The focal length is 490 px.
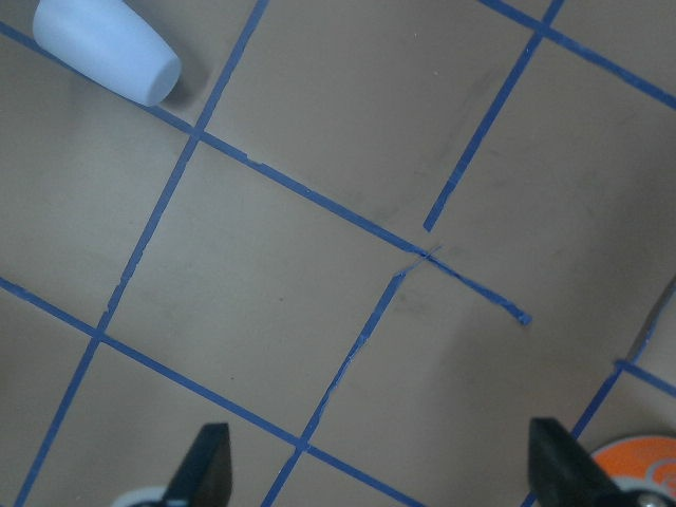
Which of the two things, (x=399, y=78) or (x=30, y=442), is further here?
(x=30, y=442)

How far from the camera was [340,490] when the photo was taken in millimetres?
517

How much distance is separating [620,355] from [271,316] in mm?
349

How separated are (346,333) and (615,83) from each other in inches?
13.65

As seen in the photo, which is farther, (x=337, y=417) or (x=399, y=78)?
(x=337, y=417)

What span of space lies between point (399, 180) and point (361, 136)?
2.19 inches

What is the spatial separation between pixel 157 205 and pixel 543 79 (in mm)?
391

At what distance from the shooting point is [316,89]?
0.470m

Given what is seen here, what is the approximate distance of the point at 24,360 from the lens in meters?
0.520

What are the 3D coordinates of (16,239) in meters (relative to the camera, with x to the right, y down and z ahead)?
(-0.334, -0.017, 0.504)

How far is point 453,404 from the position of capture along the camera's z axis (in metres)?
0.499

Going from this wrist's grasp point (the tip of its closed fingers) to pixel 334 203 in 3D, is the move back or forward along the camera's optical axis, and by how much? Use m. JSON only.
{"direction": "forward", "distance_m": 0.321}

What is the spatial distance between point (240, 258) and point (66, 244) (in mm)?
182

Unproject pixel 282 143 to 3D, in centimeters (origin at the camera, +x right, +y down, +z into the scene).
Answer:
(-5.5, -10.9, 47.8)

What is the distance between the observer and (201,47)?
473 millimetres

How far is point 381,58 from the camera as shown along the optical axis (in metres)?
0.463

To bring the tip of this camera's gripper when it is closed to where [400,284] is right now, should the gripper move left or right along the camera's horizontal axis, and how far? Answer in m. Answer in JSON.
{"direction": "right", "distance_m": 0.049}

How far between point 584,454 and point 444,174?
0.375 m

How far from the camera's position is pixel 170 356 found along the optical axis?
51.0cm

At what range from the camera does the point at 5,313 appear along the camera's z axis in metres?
0.514

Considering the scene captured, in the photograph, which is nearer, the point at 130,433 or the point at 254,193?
the point at 254,193

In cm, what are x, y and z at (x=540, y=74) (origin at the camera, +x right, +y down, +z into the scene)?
(18.7, -16.9, 45.6)

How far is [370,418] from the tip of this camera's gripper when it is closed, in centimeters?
36.3

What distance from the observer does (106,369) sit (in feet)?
1.691

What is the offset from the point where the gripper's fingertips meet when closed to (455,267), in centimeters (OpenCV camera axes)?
(10.2, -4.5, 32.2)
